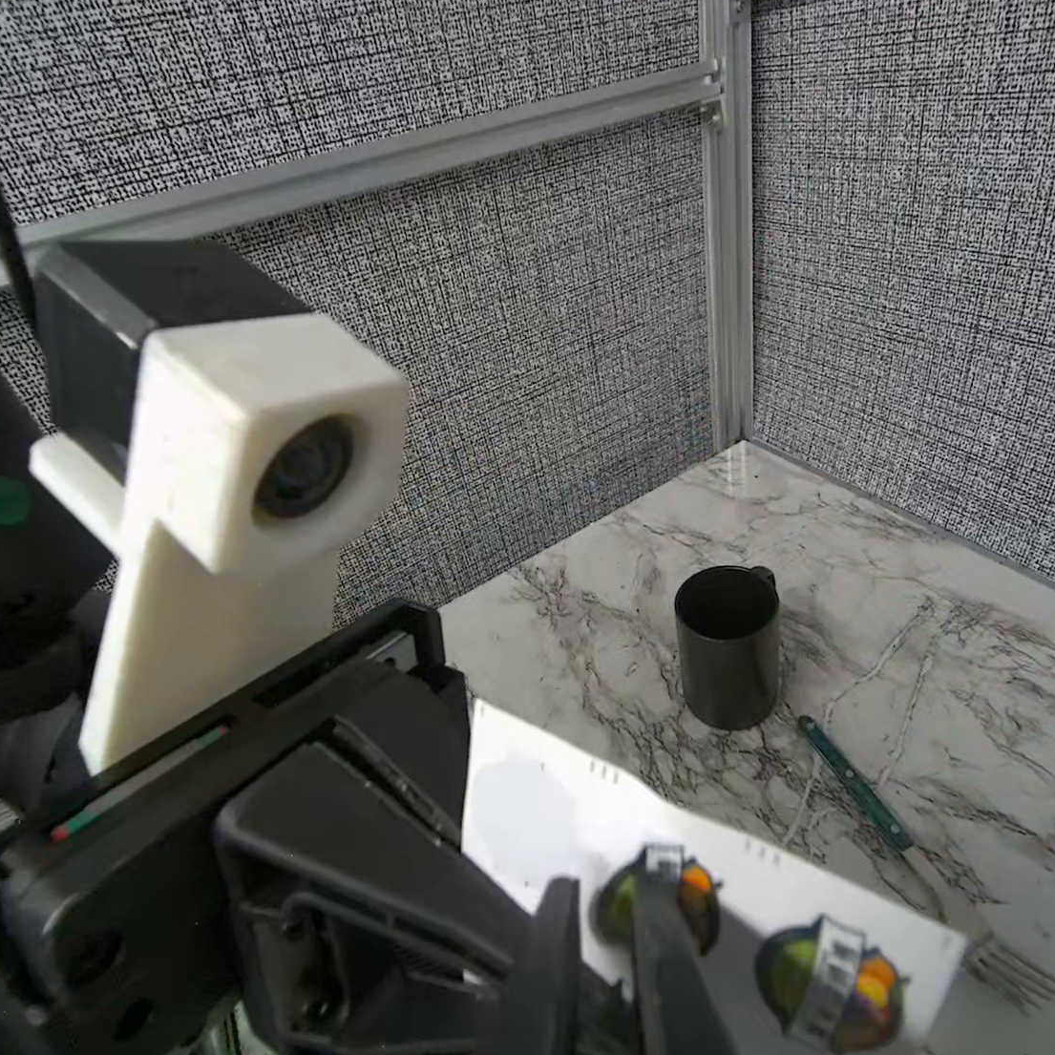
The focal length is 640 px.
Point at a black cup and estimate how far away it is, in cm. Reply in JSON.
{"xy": [728, 605], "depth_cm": 54.5}
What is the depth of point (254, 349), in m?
0.089
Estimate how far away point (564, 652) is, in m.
0.633
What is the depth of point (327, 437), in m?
0.092
